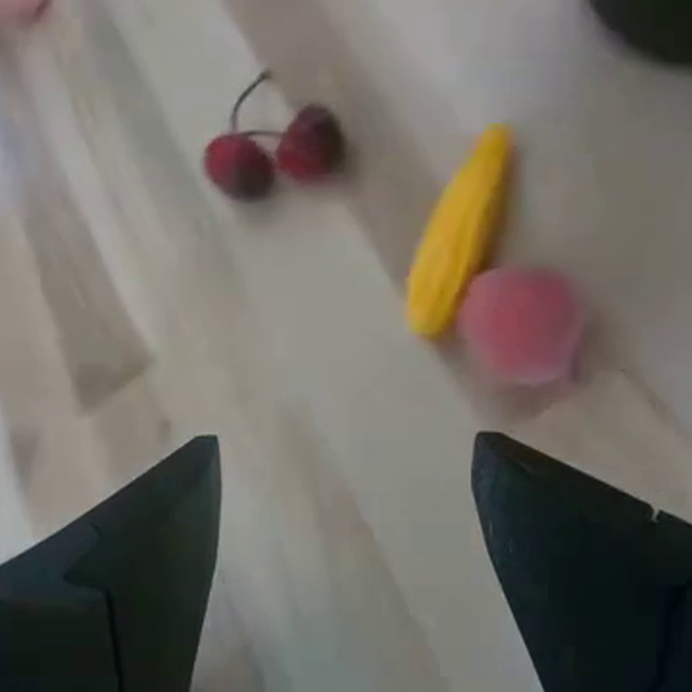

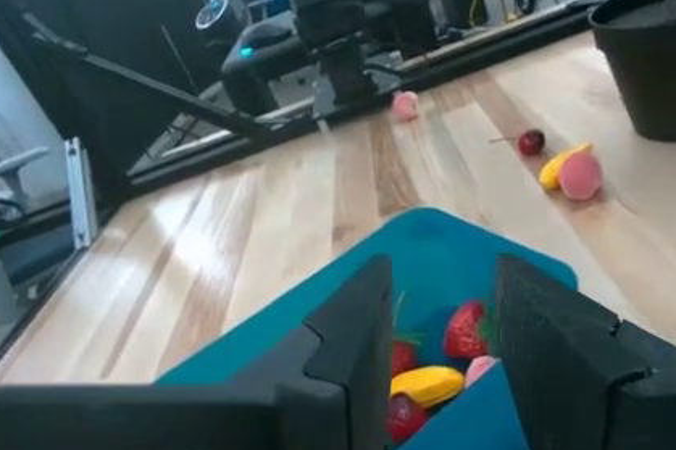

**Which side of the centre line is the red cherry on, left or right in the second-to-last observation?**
left

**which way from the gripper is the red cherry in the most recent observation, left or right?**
right

